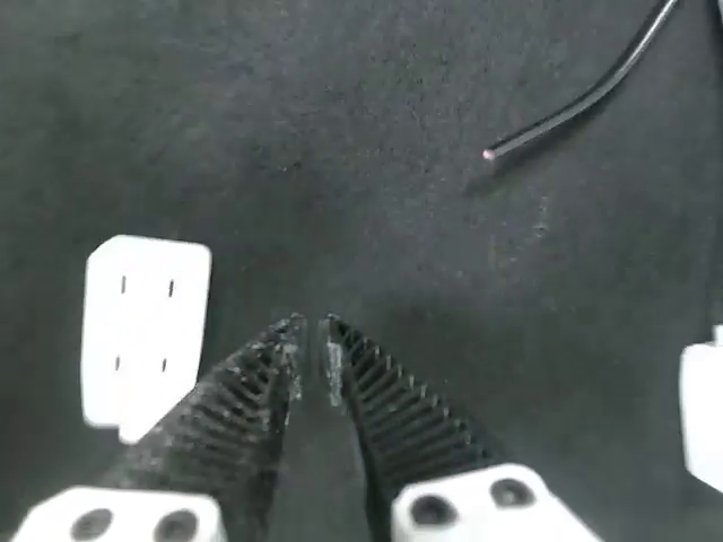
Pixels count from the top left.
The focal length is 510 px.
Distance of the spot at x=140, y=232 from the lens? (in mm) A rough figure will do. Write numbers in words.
one hundred fifty-four millimetres
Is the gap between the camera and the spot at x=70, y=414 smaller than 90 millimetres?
no
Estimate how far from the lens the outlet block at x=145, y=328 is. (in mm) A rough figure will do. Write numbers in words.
one hundred fifty-six millimetres
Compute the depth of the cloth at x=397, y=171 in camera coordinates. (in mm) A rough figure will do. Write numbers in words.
one hundred fifty-nine millimetres
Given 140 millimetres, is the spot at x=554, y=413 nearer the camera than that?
no
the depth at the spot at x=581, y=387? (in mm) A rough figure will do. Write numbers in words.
one hundred seventy-seven millimetres
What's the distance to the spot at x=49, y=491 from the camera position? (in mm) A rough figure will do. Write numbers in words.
one hundred sixty-four millimetres
